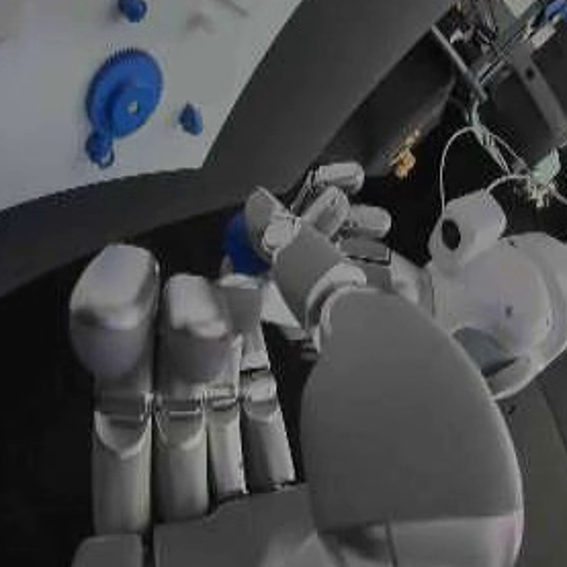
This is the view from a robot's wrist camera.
What's the depth to the point at x=220, y=62?
A) 6.6 cm
B) 12.4 cm
C) 23.2 cm
Answer:
C
Check which of the point at x=252, y=117 and the point at x=211, y=52 is farther from the camera.
A) the point at x=252, y=117
B) the point at x=211, y=52
Answer:
A
I'm trying to figure out how much farther back the point at x=385, y=142 is than the point at x=142, y=70. Any idea?
A) 69.3 cm
B) 101.3 cm
C) 216.1 cm
D) 147.9 cm
Answer:
B
Determine the distance from the point at x=142, y=70 to the point at x=371, y=39.
A) 259.7 cm
B) 37.6 cm
C) 136.4 cm
D) 71.6 cm
Answer:
B
Range to the point at x=142, y=54?
A) 11.3 cm
B) 16.0 cm
C) 8.0 cm
D) 5.7 cm
Answer:
B
Can you tell how far the point at x=371, y=39 is from the camera?
A) 12.2 cm
B) 21.5 cm
C) 38.0 cm
D) 67.1 cm
Answer:
C
